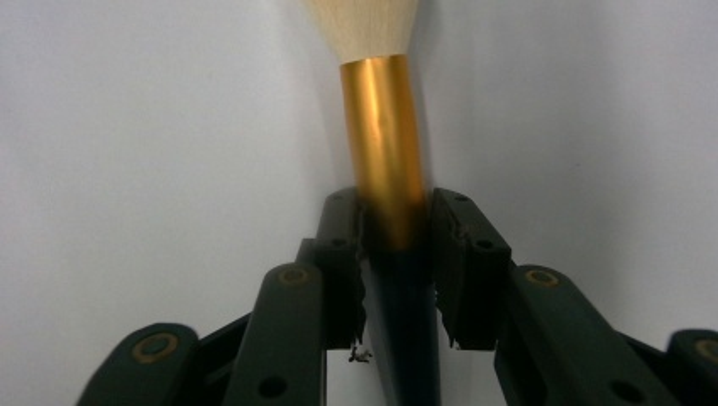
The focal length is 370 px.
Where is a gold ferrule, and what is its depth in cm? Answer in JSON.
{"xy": [381, 131], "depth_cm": 7.9}
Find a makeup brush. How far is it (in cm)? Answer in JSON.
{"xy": [364, 26], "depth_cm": 7.6}
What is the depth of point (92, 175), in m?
0.103
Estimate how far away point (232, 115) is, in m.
0.100
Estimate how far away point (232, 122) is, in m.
0.101
